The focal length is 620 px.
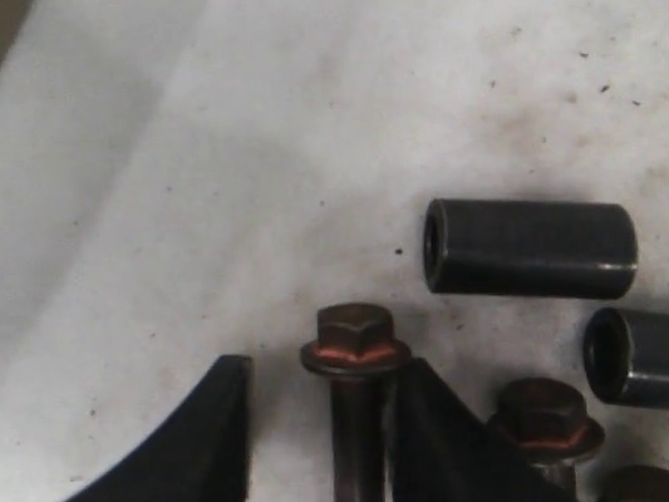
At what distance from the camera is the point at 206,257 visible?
12.2 centimetres

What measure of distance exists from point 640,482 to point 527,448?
0.088 ft

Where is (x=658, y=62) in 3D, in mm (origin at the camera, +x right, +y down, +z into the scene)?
(62, -37, 122)

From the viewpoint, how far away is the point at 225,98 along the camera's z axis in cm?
11.9

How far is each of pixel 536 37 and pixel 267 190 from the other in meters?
0.06

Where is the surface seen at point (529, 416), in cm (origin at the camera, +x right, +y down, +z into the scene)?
(3.5, 2.9, 11.4)

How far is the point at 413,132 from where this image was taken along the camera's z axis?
12.1 cm

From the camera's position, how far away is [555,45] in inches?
4.75

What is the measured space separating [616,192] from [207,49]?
0.278 feet

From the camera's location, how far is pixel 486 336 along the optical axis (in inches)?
4.99

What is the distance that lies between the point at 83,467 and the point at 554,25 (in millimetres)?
127

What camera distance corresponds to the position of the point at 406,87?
0.394 ft

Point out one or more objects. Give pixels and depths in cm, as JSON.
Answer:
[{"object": "sleeve", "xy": [529, 250], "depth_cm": 10.9}, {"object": "white bench", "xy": [283, 138], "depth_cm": 12.0}, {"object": "bolt", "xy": [357, 451], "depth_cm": 11.9}]

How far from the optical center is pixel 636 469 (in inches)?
5.01

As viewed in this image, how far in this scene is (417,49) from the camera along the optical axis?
119 millimetres
